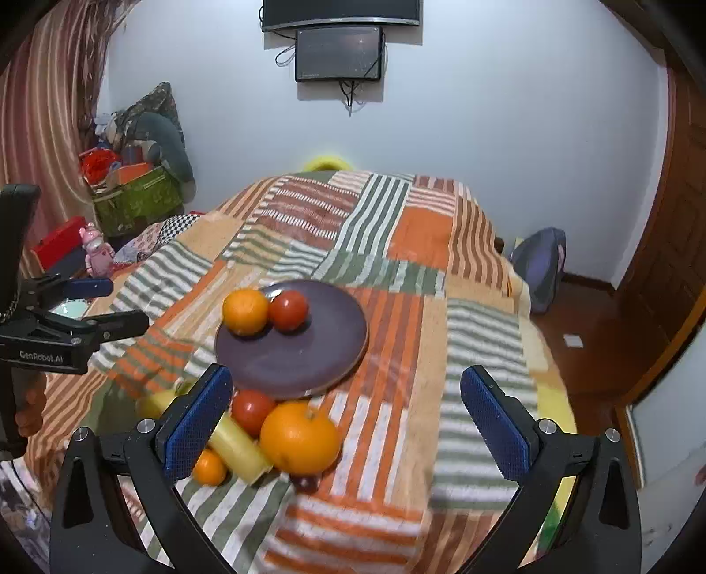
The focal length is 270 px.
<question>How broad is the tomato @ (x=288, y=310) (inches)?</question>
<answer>Something like 2 in.</answer>
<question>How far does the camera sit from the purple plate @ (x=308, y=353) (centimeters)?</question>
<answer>About 32 cm from the camera.</answer>
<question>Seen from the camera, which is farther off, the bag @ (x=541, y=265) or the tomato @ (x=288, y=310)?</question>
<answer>It would be the bag.</answer>
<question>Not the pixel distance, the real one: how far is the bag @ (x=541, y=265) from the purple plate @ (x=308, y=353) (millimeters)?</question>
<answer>Best guess: 1311 mm.</answer>
